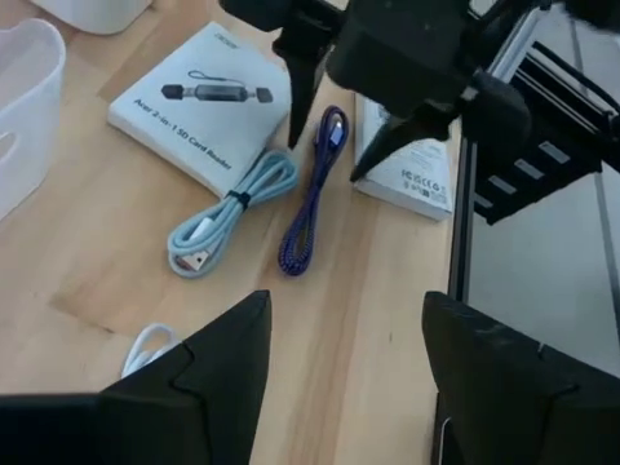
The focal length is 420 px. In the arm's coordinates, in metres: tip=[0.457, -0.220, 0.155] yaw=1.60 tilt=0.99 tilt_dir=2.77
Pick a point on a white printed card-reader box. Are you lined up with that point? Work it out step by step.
White printed card-reader box: pixel (200, 106)
Going straight down, the gripper lands at: (193, 391)
Error right in the picture ≈ -0.026 m
Error up in the picture ≈ 0.167 m
Picture right, in the arm's axes = (cos(yaw), sin(yaw)) = (cos(1.60), sin(1.60)) = (-0.029, 1.000)
Picture up, in the arm's axes = (-sin(yaw), cos(yaw)) = (-1.000, -0.029)
Move = error right · picture right + error up · picture up = -0.026 · (-0.029, 1.000) + 0.167 · (-1.000, -0.029) = (-0.166, -0.031) m
New position = tip + move = (0.457, -0.220) + (-0.166, -0.031) = (0.291, -0.251) m
Length of the move = √((-0.166)² + (-0.031)²) = 0.169 m
Lined up (within 0.02 m)? 0.169 ≥ 0.02, so no
